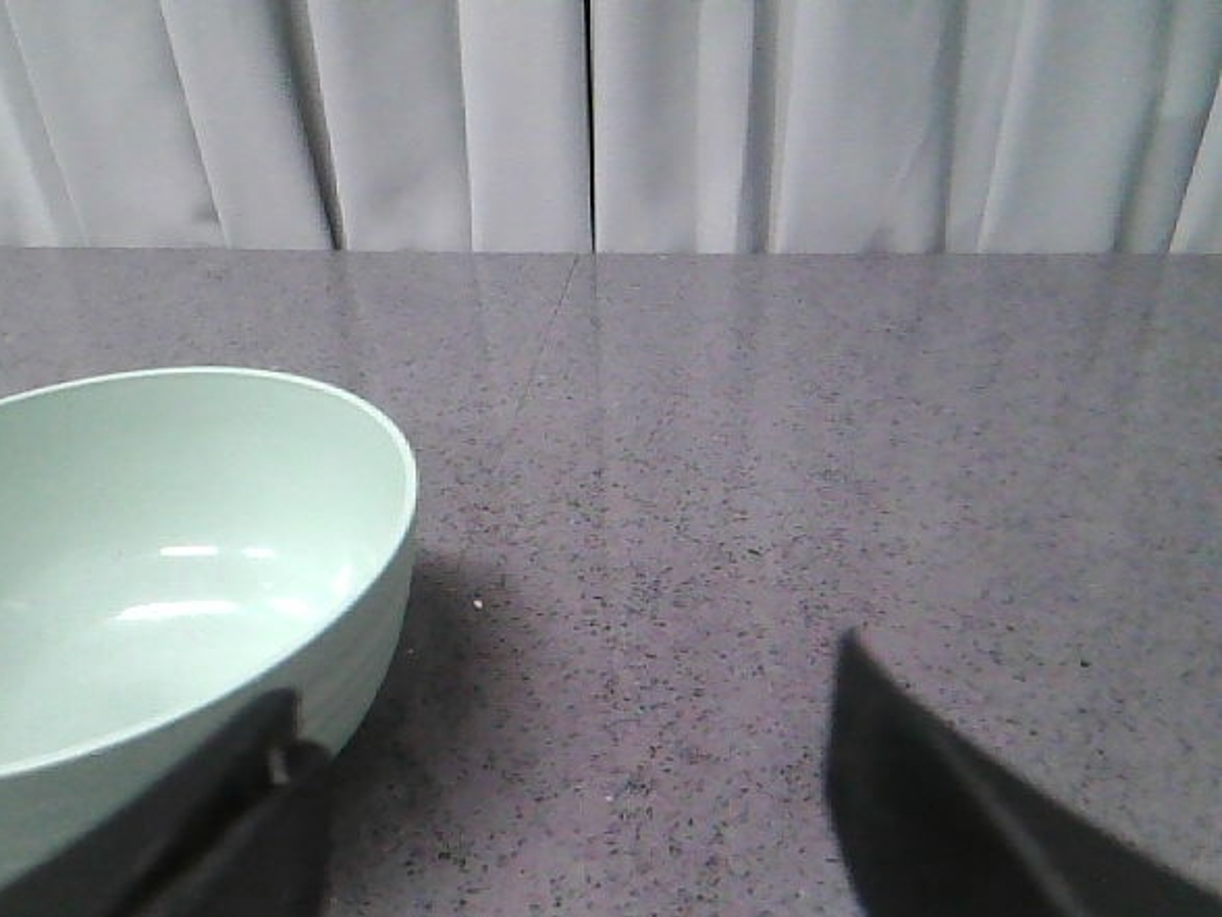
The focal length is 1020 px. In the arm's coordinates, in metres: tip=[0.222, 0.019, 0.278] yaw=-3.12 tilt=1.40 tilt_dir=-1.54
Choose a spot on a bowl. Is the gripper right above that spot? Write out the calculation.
Bowl: at (134, 552)
Spot straight below the gripper: below the image
Gap right in the image ≈ -0.171 m
Gap up in the image ≈ 0.238 m
Image right, in the arm's axes = (cos(yaw), sin(yaw)) = (cos(-3.12), sin(-3.12)) = (-1.000, -0.022)
Image up, in the arm's axes = (-sin(yaw), cos(yaw)) = (0.022, -1.000)
Move = gap right · image right + gap up · image up = -0.171 · (-1.000, -0.022) + 0.238 · (0.022, -1.000) = (0.176, -0.234) m
New position = tip + move = (0.222, 0.019) + (0.176, -0.234) = (0.398, -0.215) m
Length of the move = √(0.176² + (-0.234)²) = 0.293 m
Lined up (within 0.02 m)? 0.293 ≥ 0.02, so no
